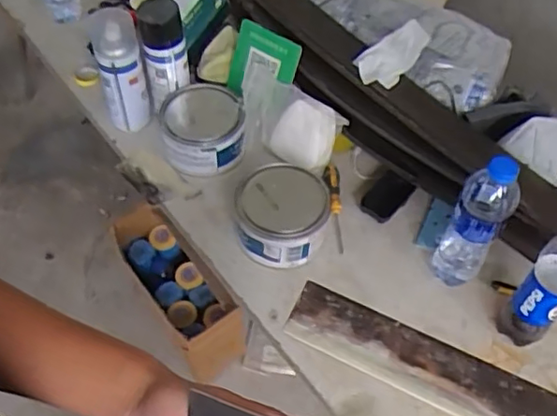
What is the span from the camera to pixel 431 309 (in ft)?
2.645

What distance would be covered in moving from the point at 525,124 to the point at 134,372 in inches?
26.74

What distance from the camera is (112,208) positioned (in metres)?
1.742

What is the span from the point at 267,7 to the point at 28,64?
3.948ft

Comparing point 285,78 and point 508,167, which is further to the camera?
point 285,78

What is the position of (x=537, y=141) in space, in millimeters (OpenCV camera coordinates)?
(373, -96, 854)

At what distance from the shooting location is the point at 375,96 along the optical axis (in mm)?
928

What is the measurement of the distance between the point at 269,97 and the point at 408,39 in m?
0.232

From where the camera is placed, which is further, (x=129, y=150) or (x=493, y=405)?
(x=129, y=150)

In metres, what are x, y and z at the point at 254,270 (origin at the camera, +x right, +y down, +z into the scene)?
(-0.035, 0.089, 0.846)

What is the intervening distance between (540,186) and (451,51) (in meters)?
0.269

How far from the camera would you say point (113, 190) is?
5.779ft

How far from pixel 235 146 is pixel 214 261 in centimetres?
18.1

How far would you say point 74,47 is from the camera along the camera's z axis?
112.2 cm

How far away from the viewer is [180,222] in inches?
35.20

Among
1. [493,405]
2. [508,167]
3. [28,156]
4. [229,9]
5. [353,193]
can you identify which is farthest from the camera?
[28,156]

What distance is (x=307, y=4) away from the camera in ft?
3.561

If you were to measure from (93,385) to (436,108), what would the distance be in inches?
26.68

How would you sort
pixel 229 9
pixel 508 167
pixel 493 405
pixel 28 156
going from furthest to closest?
1. pixel 28 156
2. pixel 229 9
3. pixel 493 405
4. pixel 508 167

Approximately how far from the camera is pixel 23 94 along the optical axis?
1936 mm

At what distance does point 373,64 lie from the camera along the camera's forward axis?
947mm

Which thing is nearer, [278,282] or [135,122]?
[278,282]

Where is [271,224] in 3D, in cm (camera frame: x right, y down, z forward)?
(-1.0, 2.2, 79.0)
